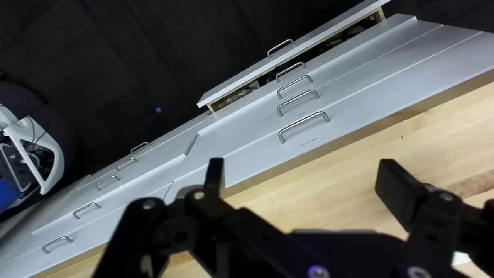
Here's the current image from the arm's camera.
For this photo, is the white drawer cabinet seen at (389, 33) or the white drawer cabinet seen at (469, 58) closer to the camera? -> white drawer cabinet seen at (469, 58)
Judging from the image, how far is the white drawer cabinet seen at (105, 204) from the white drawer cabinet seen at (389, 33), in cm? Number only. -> 102.7
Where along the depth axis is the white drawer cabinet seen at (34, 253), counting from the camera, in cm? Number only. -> 89.2
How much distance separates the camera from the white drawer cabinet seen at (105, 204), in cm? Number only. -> 92.7
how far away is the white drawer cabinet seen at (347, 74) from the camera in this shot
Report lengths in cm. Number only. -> 72.6
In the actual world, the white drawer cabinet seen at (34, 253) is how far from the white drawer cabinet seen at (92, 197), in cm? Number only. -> 23.6
